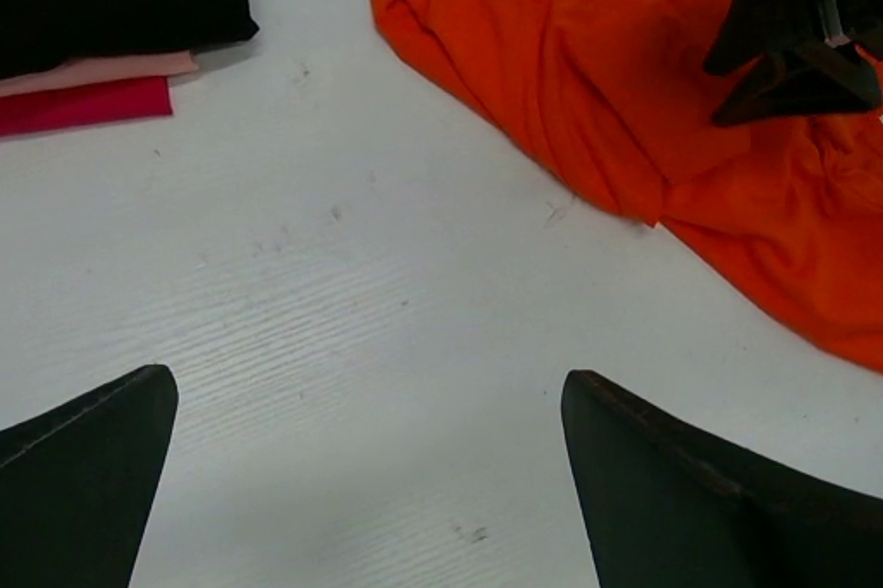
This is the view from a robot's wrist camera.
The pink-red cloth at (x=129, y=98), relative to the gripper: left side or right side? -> left
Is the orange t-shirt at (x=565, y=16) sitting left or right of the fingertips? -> right
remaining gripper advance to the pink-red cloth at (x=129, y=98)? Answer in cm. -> around 22.8 centimetres
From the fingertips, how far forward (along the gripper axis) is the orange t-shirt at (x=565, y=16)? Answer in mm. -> around 279 millimetres
